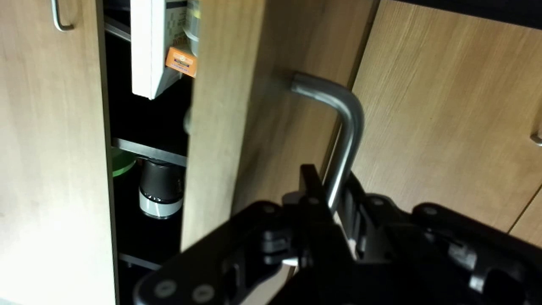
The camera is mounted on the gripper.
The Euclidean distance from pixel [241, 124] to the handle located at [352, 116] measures 5.5 cm.
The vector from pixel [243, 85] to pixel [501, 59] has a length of 51.3 cm.
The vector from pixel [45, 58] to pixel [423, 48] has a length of 67.4 cm.
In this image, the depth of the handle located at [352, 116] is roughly 13.7 cm.
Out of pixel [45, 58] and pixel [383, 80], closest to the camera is pixel [383, 80].
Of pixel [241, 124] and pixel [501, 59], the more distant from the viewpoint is pixel [501, 59].
